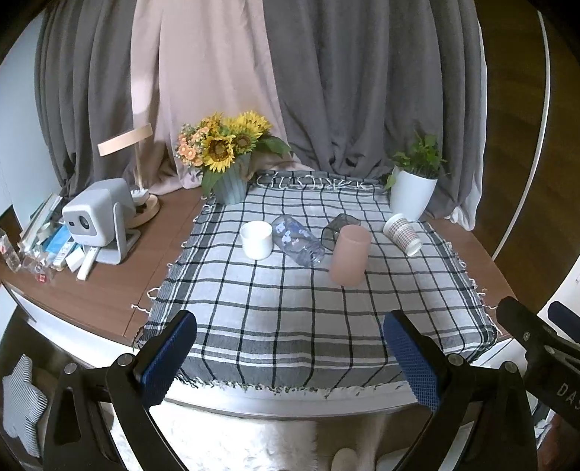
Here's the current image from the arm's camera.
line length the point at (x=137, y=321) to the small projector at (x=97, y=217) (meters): 0.245
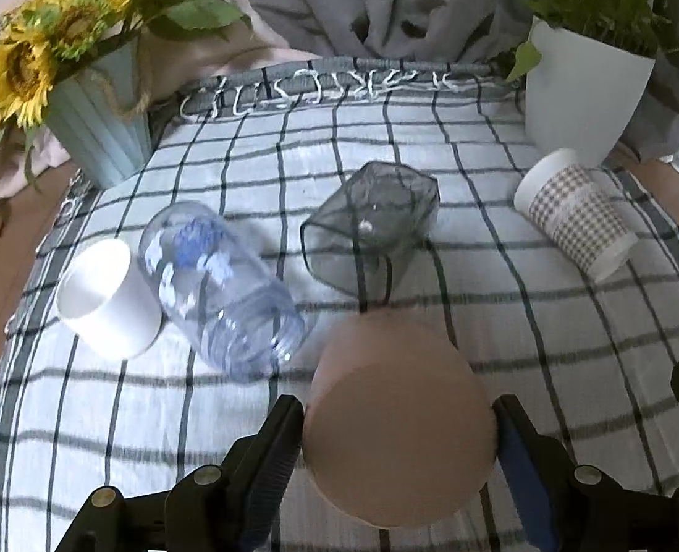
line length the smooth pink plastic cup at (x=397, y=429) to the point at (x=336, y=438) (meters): 0.017
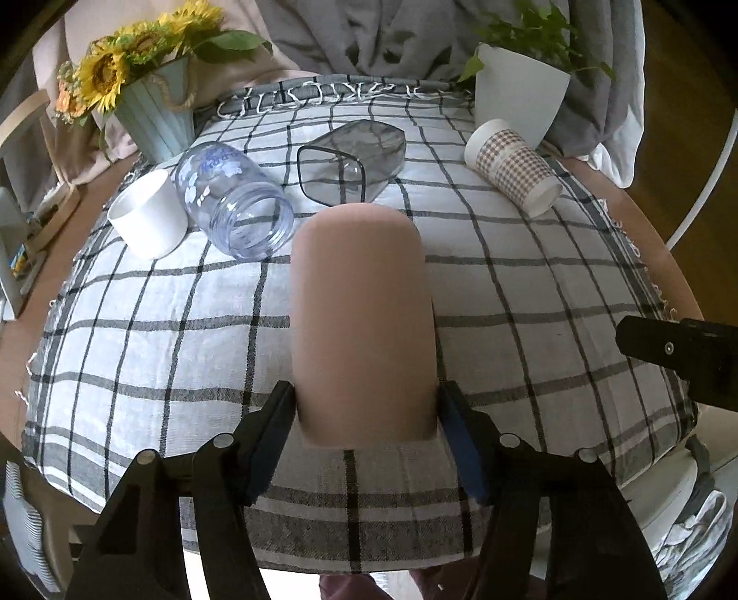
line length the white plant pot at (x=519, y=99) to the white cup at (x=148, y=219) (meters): 0.442
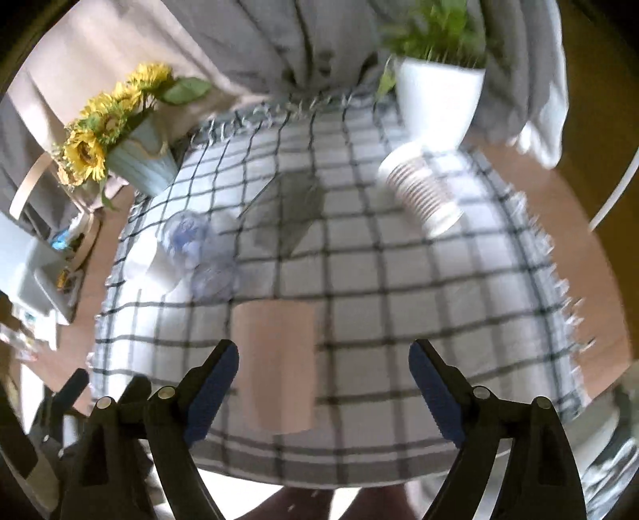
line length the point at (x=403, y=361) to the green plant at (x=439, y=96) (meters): 0.331
